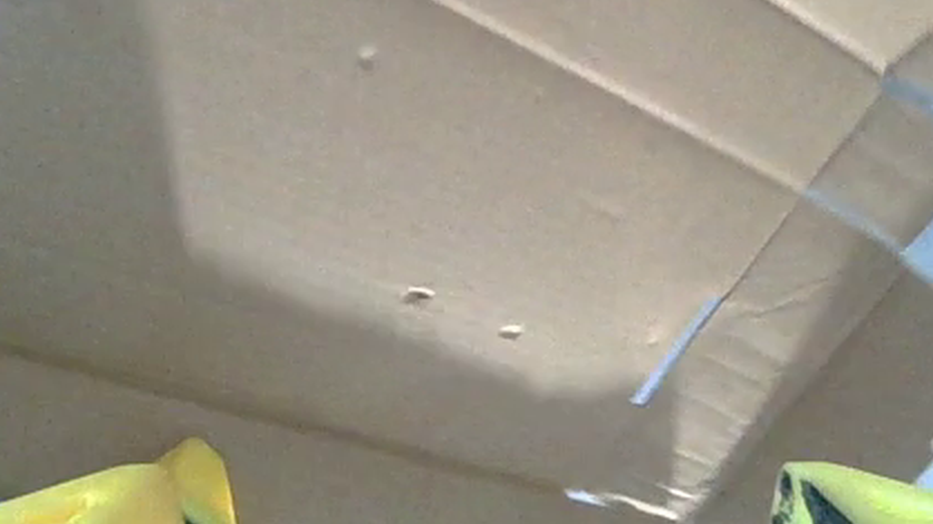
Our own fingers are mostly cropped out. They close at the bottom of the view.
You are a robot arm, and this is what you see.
* **the cardboard @ x=434, y=132 from gripper fingertips:** 188 mm.
